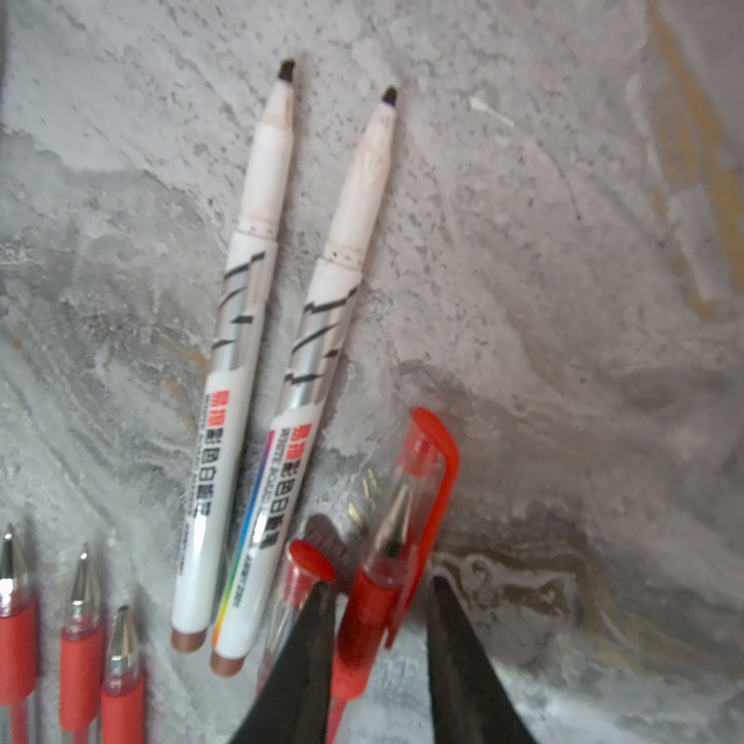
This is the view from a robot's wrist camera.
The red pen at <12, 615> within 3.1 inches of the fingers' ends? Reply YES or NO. NO.
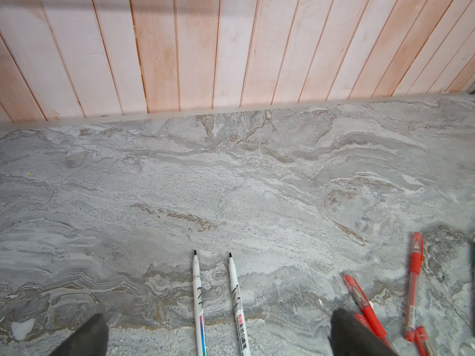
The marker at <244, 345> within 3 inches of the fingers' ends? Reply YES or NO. NO.
